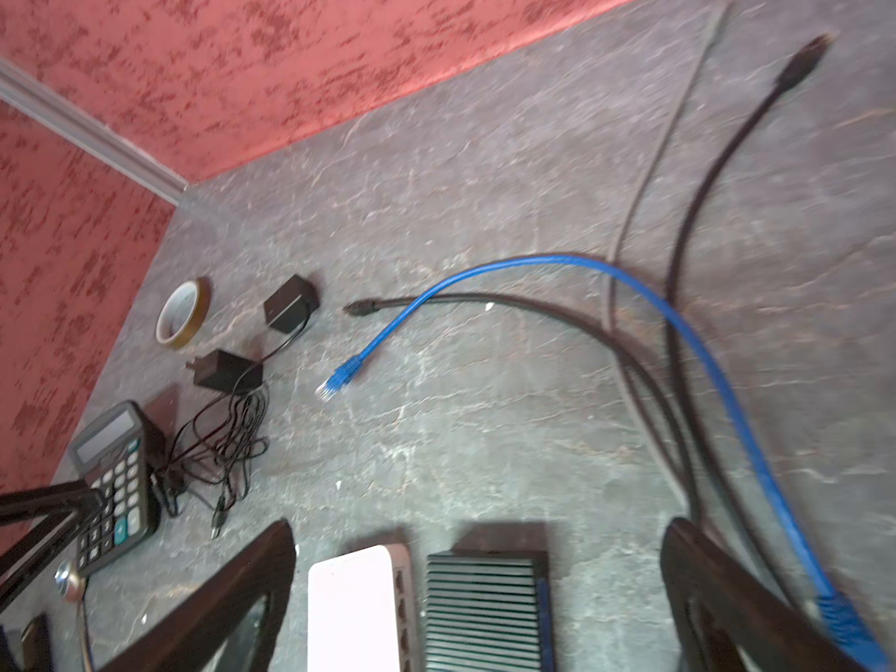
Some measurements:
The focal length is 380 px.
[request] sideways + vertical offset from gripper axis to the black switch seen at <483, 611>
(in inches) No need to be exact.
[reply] 0 inches to the right / 5 inches down
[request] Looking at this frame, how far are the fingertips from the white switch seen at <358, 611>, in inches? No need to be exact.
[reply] 8 inches
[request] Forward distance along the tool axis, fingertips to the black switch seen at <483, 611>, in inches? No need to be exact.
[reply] 2 inches
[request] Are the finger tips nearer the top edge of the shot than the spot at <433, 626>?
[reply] yes
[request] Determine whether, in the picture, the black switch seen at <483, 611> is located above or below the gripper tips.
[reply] below
